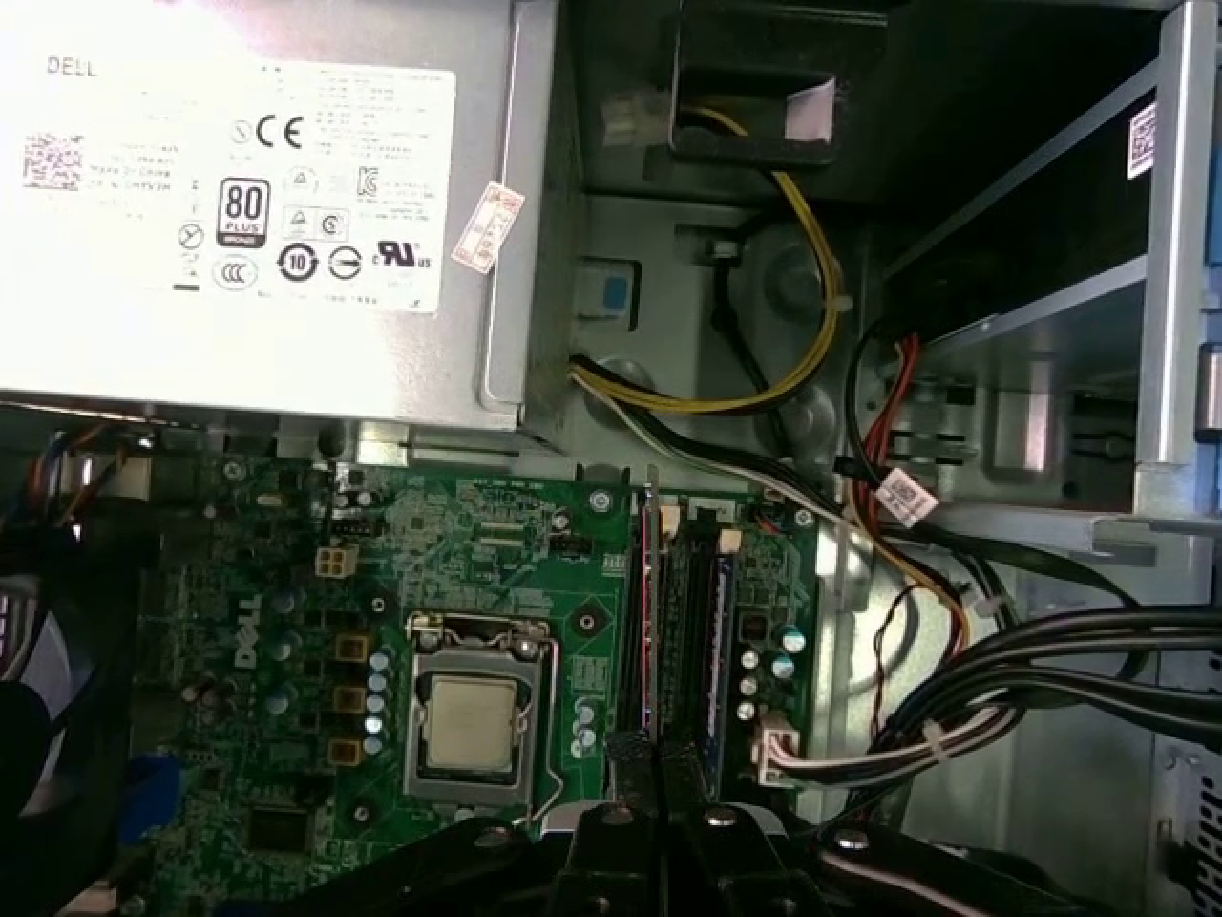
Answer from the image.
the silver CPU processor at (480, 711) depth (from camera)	263 mm
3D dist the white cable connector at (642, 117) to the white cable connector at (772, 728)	190 mm
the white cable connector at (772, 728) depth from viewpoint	247 mm
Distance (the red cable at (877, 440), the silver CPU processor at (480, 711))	161 mm
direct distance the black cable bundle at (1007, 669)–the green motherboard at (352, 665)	209 mm
